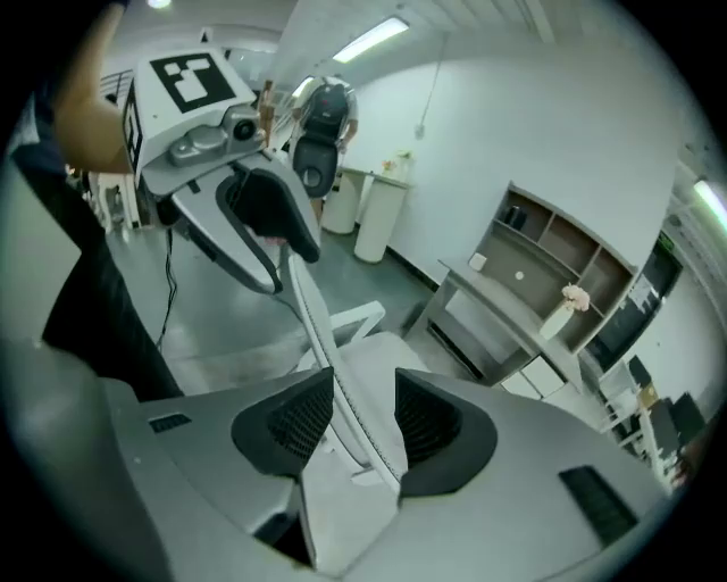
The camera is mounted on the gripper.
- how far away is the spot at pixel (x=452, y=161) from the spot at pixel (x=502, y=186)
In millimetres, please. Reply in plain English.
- Straight-line distance, the spot at pixel (x=502, y=186) to the spot at pixel (x=452, y=161): 458 millimetres.
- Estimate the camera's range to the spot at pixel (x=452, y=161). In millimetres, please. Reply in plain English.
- In this image, the depth of the spot at pixel (x=452, y=161) is roughly 1093 millimetres.
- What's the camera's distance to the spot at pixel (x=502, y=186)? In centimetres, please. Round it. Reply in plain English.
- Looking through the camera, the spot at pixel (x=502, y=186) is about 86 centimetres away.
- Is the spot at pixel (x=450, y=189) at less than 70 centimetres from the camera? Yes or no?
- no
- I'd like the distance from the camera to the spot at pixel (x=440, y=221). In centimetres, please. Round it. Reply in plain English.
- The range from the camera to the spot at pixel (x=440, y=221) is 131 centimetres.
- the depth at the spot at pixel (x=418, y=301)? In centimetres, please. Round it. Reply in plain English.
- The estimated depth of the spot at pixel (x=418, y=301) from the camera is 130 centimetres.
